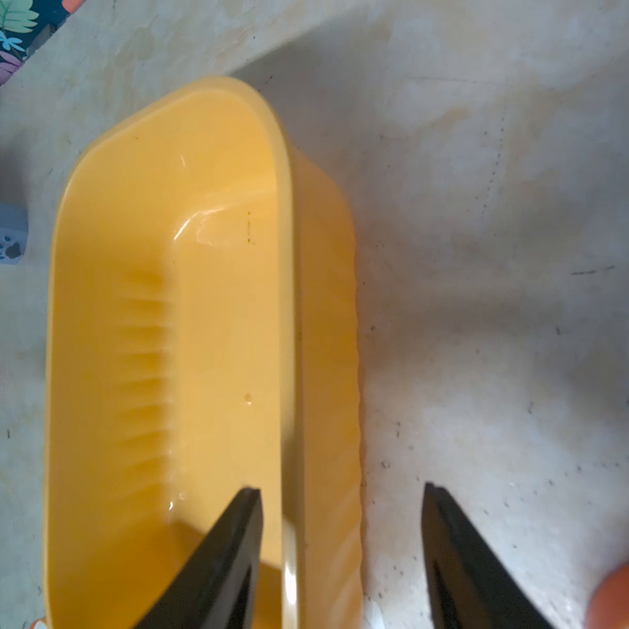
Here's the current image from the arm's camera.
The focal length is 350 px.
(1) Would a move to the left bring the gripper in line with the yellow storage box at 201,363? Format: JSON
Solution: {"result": true}
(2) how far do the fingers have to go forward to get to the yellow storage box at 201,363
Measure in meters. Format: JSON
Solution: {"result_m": 0.112}
